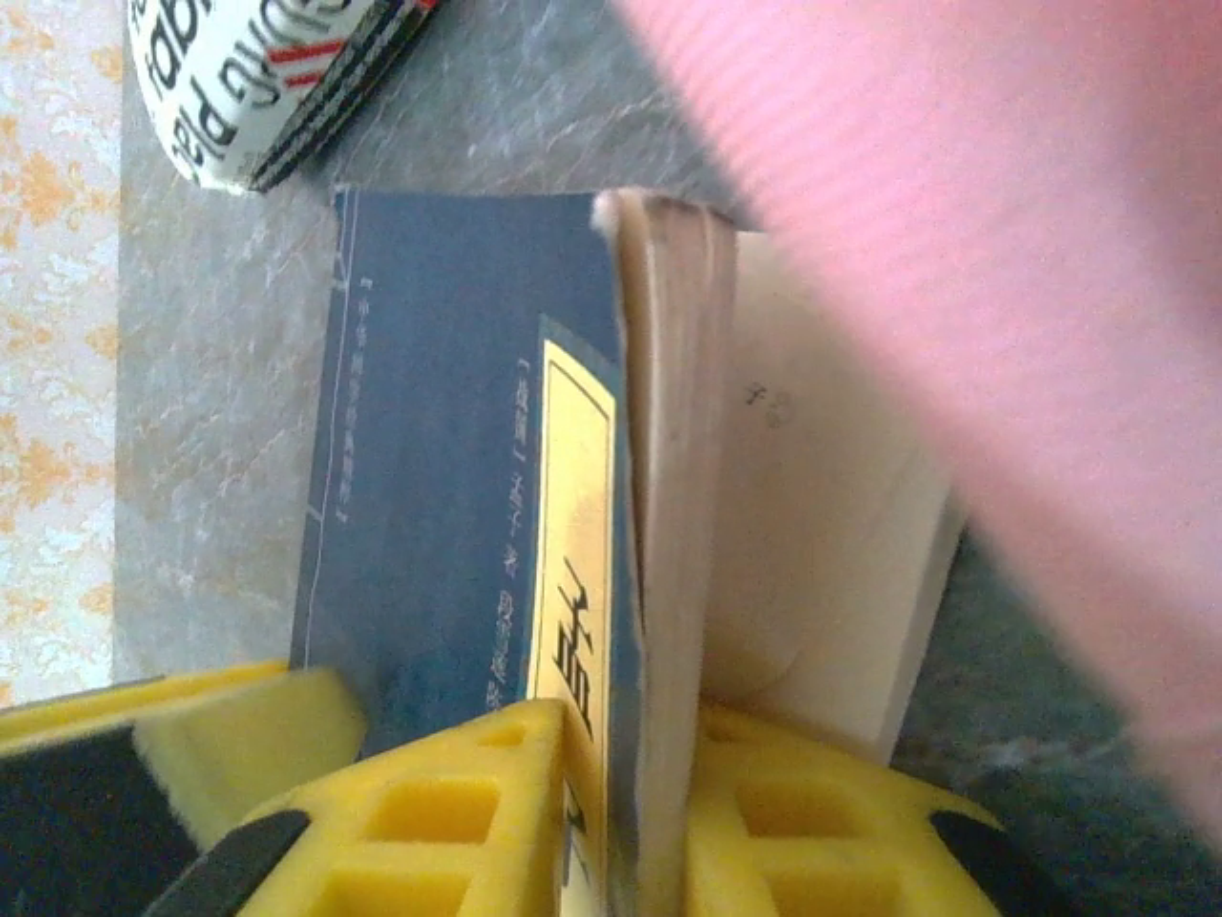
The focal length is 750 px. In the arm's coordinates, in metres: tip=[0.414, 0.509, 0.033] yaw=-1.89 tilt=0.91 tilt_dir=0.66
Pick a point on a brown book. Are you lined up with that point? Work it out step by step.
Brown book: at (669, 478)
Where the gripper would land if it went straight down: (664, 717)
Offset right in the image ≈ 0.024 m
Offset up in the image ≈ 0.032 m
Image right, in the arm's axes = (cos(yaw), sin(yaw)) = (cos(-1.89), sin(-1.89)) = (-0.314, -0.949)
Image up, in the arm's axes = (-sin(yaw), cos(yaw)) = (0.949, -0.314)
Move = offset right · image right + offset up · image up = 0.024 · (-0.314, -0.949) + 0.032 · (0.949, -0.314) = (0.023, -0.033) m
New position = tip + move = (0.414, 0.509) + (0.023, -0.033) = (0.437, 0.476) m
Distance to move = √(0.023² + (-0.033)²) = 0.040 m
Lined up (within 0.02 m)? 0.040 ≥ 0.02, so no
